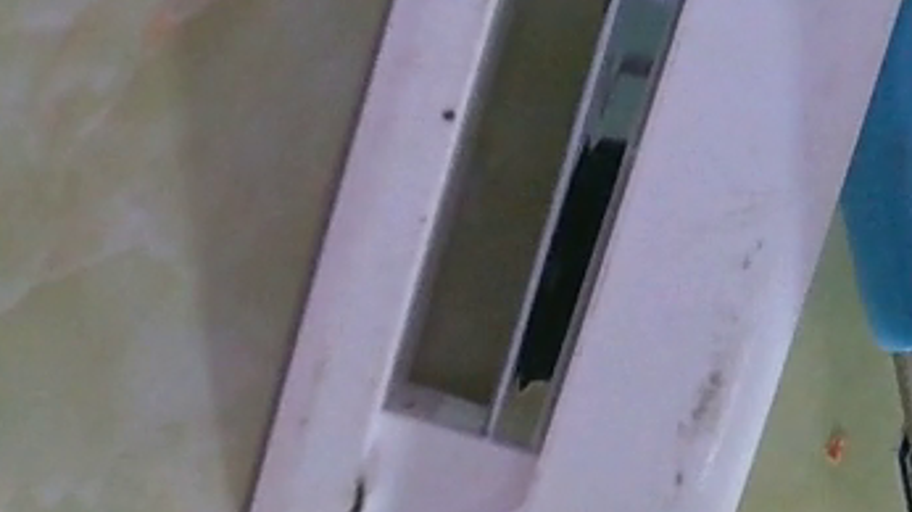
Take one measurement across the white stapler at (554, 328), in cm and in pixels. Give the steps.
Actual span ≈ 3.8 cm
Opposite edges: (317, 259), (772, 392)
Span in pixels = sqrt((772 - 317)^2 + (392 - 259)^2) = 474 px
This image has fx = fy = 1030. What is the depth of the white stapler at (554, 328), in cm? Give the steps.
Distance from the camera = focal length * actual span / span in pixels = 1030 * 3.8 / 474 = 8.3 cm
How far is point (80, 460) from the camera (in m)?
0.12
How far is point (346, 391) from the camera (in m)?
0.09
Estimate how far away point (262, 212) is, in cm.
11.4
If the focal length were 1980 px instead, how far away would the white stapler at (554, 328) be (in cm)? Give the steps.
Distance from the camera = focal length * actual span / span in pixels = 1980 * 3.8 / 474 = 15.9 cm
